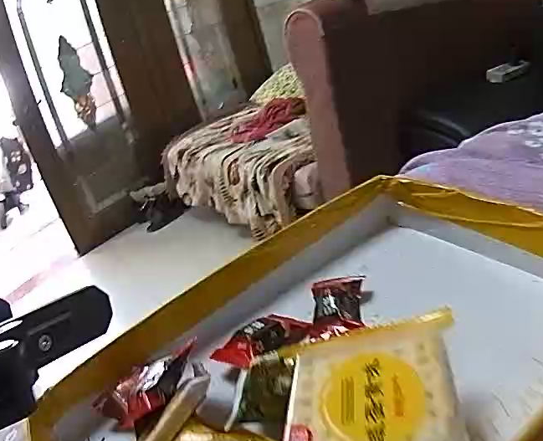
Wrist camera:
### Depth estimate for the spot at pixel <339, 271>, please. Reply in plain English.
It's 1.2 feet away.

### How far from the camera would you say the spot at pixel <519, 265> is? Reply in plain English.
Maybe 1.0 feet.

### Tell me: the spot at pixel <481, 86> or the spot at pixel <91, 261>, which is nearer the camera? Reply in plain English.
The spot at pixel <481, 86> is closer.

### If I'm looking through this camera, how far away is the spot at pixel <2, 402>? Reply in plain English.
About 0.4 feet.

